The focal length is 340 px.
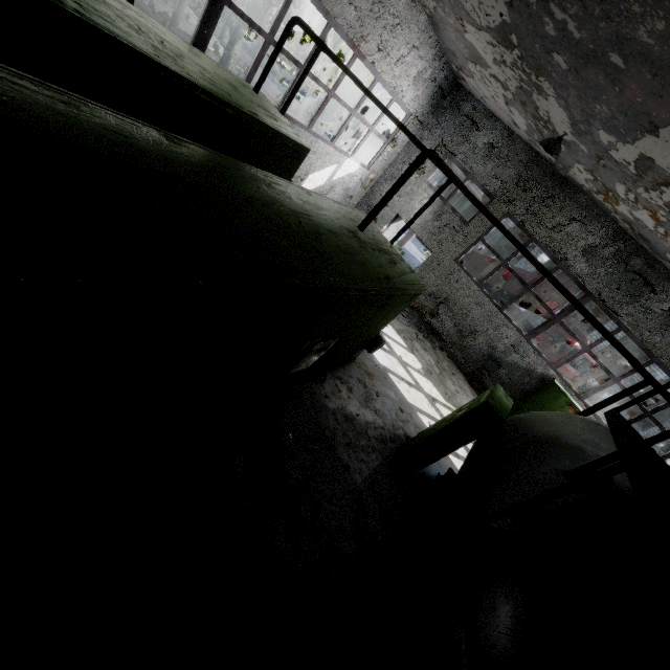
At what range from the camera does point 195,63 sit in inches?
218

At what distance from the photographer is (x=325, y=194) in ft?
44.3

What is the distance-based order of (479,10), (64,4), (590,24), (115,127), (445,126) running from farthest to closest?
(445,126) > (479,10) > (590,24) > (64,4) > (115,127)

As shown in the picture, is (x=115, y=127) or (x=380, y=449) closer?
(x=115, y=127)

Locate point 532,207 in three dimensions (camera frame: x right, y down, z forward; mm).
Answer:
(6912, -4455, 11734)

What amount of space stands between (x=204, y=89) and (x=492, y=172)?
35.6 feet

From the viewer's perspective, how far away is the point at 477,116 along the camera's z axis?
40.5ft

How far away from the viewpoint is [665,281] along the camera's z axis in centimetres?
1010

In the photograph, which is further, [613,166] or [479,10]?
[613,166]

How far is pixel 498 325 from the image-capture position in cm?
1273

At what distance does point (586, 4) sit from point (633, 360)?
548cm

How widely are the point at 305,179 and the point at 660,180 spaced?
9.67 m

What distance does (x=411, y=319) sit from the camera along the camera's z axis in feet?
44.4

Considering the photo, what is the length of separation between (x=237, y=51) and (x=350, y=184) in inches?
972

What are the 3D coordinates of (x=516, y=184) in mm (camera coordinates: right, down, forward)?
(6460, -5343, 11914)

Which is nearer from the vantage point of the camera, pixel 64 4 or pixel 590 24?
pixel 64 4

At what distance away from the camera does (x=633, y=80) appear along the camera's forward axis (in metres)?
4.71

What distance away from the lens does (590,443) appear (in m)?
5.20

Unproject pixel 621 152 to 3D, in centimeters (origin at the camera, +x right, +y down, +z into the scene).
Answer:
(571, -364, 668)

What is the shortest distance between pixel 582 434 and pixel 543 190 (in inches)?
373

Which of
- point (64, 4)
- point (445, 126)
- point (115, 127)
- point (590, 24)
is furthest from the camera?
point (445, 126)

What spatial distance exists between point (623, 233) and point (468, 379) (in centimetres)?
688

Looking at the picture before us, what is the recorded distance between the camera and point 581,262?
1115cm
